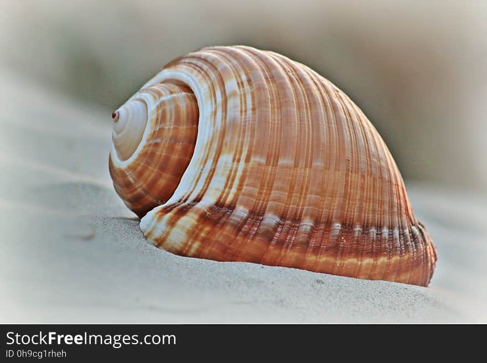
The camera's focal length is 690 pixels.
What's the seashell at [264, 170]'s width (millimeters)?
I'd say 38 mm.
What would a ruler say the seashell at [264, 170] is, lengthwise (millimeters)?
That's around 62 mm.
